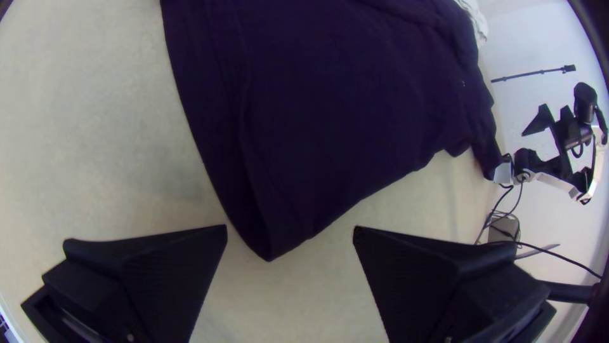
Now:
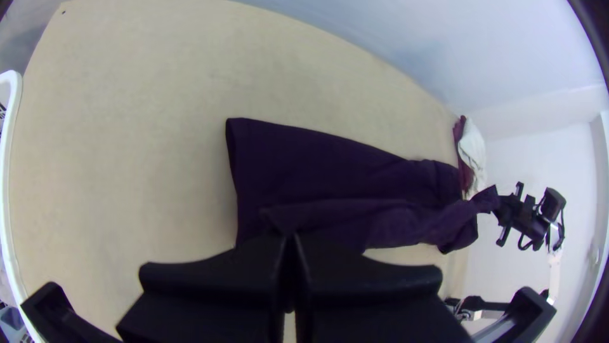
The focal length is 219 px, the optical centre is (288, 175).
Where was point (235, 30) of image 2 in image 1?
out of view
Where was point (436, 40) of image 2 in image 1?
out of view
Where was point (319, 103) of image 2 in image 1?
out of view
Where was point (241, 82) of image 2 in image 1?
out of view
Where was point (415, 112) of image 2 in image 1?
out of view
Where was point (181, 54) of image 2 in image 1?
out of view
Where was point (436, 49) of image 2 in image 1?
out of view
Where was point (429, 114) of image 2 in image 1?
out of view
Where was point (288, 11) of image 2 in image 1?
out of view
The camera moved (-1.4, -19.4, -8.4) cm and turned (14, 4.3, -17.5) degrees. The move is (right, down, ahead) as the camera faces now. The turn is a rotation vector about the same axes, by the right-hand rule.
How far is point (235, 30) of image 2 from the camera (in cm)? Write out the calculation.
In image 1: out of view, so can't triangulate
Depth ≈ 23.2 cm
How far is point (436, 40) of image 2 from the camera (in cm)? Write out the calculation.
In image 1: out of view, so can't triangulate
Depth ≈ 41.4 cm
